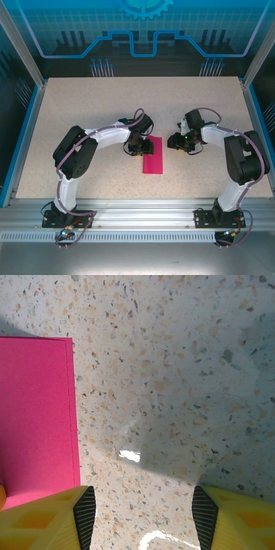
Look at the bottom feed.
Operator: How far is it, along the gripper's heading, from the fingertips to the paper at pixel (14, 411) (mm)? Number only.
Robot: 48
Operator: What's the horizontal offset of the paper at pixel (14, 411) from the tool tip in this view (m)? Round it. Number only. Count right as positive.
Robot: -0.07
